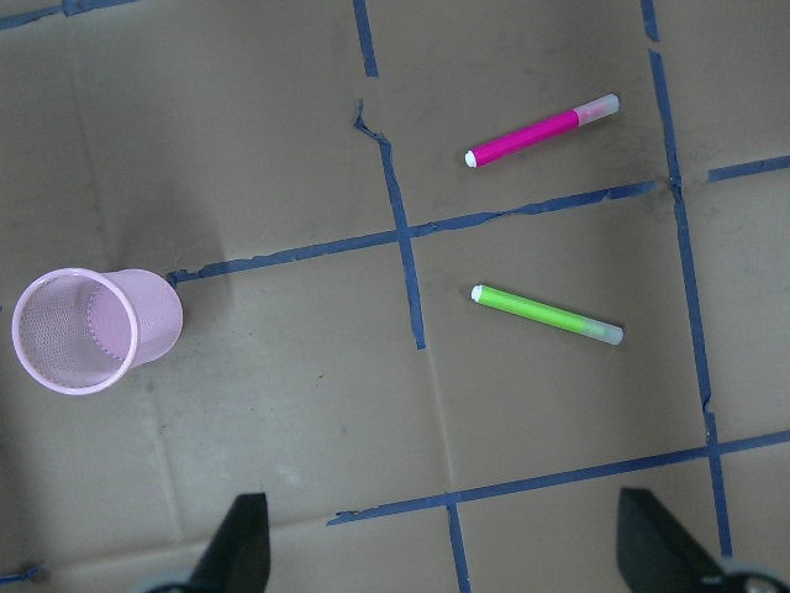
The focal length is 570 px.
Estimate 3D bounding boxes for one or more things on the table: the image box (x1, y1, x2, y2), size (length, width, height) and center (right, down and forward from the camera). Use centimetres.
1. pink mesh cup: [12, 268, 183, 395], [8.9, 8.8, 10.0], [-22.6, 2.2, 45.4] cm

